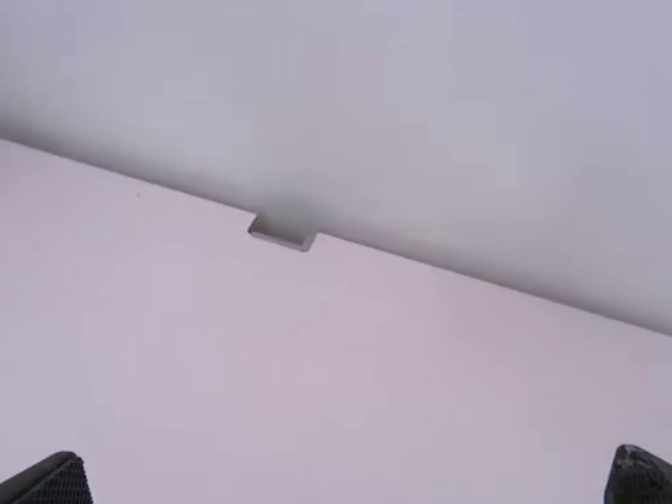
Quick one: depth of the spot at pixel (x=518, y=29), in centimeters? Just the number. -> 38.0
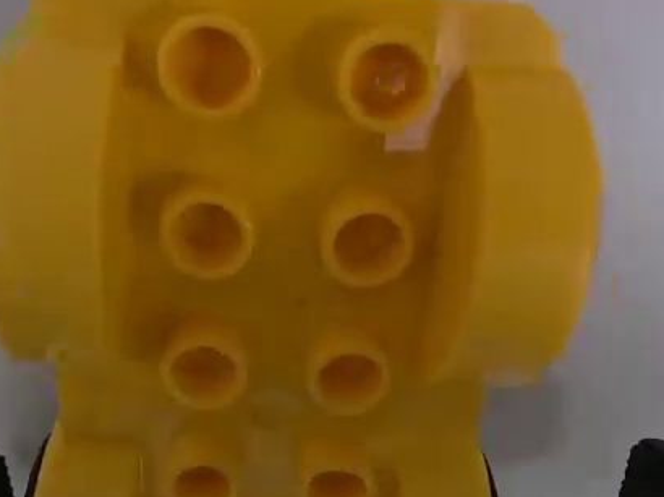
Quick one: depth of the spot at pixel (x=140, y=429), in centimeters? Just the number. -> 7.1
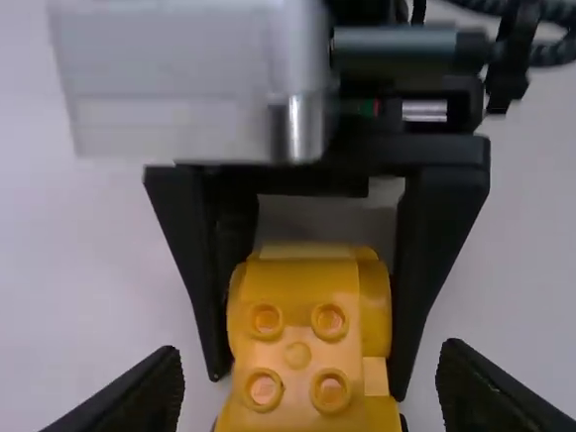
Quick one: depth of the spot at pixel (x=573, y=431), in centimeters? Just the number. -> 5.3
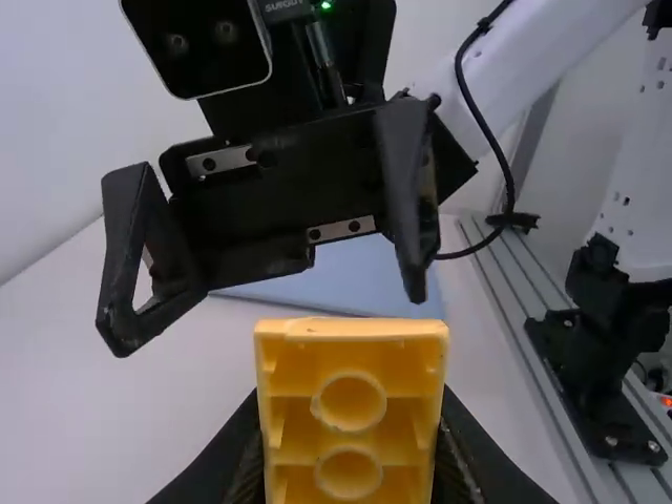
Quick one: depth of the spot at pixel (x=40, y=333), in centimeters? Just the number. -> 45.6
